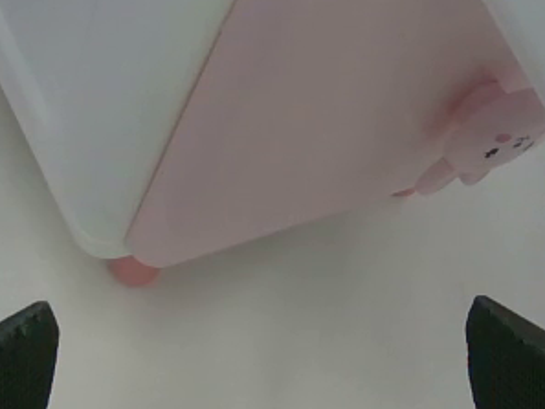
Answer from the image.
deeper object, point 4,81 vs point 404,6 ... point 4,81
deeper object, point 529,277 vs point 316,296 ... point 529,277
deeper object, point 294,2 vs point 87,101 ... point 87,101
